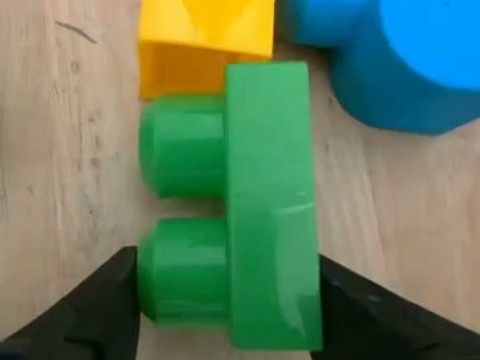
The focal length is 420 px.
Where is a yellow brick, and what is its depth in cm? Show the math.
Location: (205, 13)
Edges: (138, 30), (273, 30)
Span in the image = 273 - 138 = 135 px
Actual span ~ 3.0 cm
Depth = focal length * actual span / span in the image = 420 * 3.0 / 135 = 9.3 cm
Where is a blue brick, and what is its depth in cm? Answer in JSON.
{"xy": [413, 32], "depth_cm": 9.8}
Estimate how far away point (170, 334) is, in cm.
11.2
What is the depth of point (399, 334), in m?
0.064
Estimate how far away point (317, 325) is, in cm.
8.1
